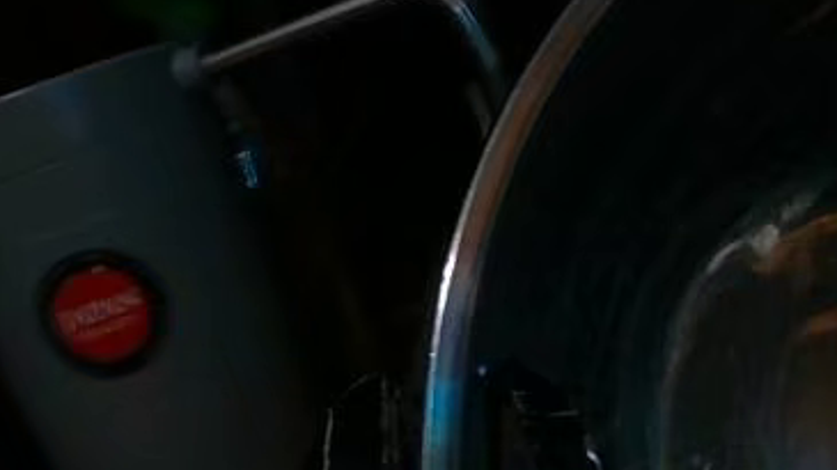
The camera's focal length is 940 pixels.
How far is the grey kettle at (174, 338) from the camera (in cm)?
38.3
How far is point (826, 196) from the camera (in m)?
0.141
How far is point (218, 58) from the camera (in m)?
0.361
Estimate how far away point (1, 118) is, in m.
0.349
